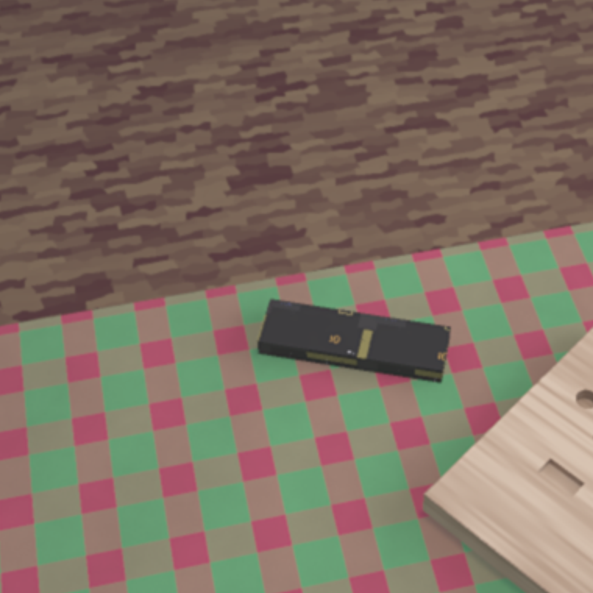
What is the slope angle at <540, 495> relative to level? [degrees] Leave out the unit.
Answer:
0
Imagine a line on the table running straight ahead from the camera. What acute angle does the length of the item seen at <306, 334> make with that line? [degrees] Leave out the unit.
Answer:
75
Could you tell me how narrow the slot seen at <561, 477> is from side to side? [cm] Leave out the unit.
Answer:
1
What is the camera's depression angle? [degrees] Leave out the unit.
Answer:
51
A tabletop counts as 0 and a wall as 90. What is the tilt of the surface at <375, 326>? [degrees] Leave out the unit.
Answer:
0
